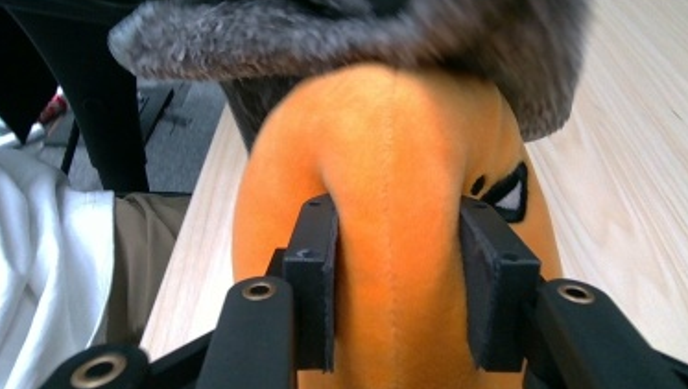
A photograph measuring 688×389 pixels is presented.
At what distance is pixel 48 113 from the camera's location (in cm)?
127.0

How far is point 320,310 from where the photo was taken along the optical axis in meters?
0.07

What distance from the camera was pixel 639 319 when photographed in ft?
0.63

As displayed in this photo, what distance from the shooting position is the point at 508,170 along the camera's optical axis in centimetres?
12.0

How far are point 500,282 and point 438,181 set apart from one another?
25 mm

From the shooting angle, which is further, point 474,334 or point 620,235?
point 620,235

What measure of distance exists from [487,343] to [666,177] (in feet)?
0.85

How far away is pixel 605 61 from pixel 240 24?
36.0cm

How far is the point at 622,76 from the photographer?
0.33 meters

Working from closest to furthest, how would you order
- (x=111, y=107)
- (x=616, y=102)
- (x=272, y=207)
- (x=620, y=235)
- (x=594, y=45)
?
(x=272, y=207) < (x=620, y=235) < (x=616, y=102) < (x=594, y=45) < (x=111, y=107)

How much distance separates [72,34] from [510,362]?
423 mm

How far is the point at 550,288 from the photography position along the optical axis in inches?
2.69

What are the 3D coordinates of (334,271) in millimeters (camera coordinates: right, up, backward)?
(-2, -16, -84)

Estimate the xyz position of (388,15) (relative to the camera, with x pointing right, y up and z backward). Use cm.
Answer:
(1.2, 4.8, -10.7)

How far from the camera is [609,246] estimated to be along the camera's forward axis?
0.721 ft

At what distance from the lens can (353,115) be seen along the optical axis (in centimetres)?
10.8

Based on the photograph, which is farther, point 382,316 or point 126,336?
point 126,336

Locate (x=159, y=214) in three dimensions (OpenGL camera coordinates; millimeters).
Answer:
(-154, -17, -337)

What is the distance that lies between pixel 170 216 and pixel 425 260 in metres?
0.30

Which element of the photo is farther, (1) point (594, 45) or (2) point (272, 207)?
(1) point (594, 45)

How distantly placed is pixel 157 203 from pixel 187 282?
17.6 cm

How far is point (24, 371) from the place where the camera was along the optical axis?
230 mm

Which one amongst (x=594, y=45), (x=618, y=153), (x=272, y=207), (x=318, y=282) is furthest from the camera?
(x=594, y=45)
